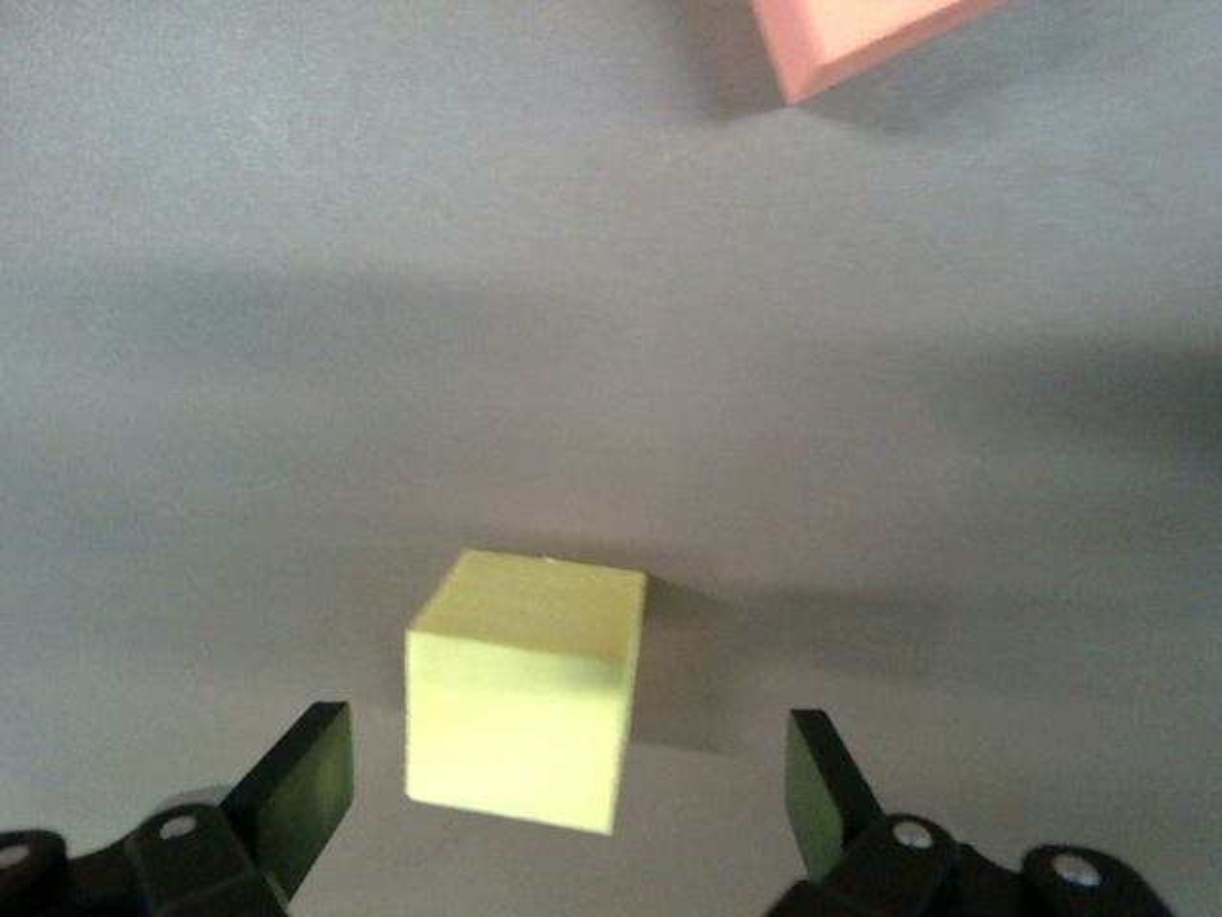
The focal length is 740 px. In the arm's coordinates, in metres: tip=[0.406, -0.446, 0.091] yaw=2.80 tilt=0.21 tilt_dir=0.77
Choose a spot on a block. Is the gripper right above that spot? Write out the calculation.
Block: at (522, 688)
Spot straight below the gripper: (597, 633)
Offset right in the image ≈ -0.021 m
Offset up in the image ≈ -0.012 m
Image right, in the arm's axes = (cos(yaw), sin(yaw)) = (cos(2.80), sin(2.80)) = (-0.942, 0.335)
Image up, in the arm's axes = (-sin(yaw), cos(yaw)) = (-0.335, -0.942)
Move = offset right × image right + offset up × image up = -0.021 × (-0.942, 0.335) + (-0.012) × (-0.335, -0.942) = (0.024, 0.004) m
Target = tip + move = (0.406, -0.446) + (0.024, 0.004) = (0.430, -0.442) m
Distance to move = √(0.024² + 0.004²) = 0.024 m
Lined up (within 0.02 m)? 0.024 ≥ 0.02, so no
